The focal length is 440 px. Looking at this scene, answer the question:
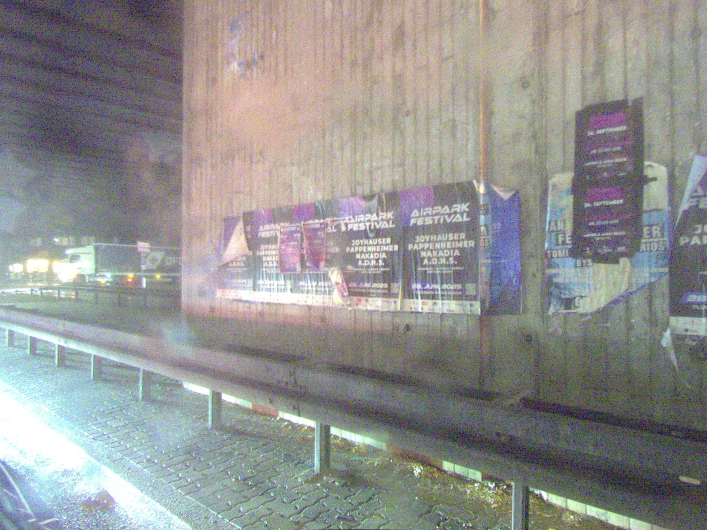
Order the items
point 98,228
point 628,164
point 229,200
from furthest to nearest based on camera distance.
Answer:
1. point 98,228
2. point 229,200
3. point 628,164

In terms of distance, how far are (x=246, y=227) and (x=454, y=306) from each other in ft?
7.60

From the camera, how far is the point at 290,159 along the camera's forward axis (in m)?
3.91

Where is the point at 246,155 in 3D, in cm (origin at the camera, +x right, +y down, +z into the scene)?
(-104, -105, 434)

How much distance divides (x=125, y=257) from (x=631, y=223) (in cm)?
5092

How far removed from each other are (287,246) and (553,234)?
7.22ft

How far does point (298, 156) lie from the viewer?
12.5 feet

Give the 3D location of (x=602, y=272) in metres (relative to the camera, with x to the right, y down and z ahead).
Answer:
(1.32, 0.04, 2.31)

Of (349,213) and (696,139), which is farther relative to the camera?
(349,213)

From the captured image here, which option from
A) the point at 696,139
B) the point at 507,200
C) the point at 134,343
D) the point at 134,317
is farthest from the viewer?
the point at 134,317

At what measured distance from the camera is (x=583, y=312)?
2.34m

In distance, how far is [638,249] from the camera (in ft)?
7.15

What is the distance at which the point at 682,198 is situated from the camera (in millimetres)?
2083

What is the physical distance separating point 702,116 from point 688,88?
0.51 feet

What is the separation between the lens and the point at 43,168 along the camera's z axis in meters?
15.4

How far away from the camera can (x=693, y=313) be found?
205 cm

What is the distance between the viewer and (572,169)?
240 centimetres

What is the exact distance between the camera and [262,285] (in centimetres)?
410

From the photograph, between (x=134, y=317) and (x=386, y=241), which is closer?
(x=386, y=241)

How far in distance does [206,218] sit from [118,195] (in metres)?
18.5

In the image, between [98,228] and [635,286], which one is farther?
[98,228]

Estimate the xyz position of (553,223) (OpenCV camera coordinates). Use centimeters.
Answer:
(115, -23, 251)

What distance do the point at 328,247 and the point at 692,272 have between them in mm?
2376
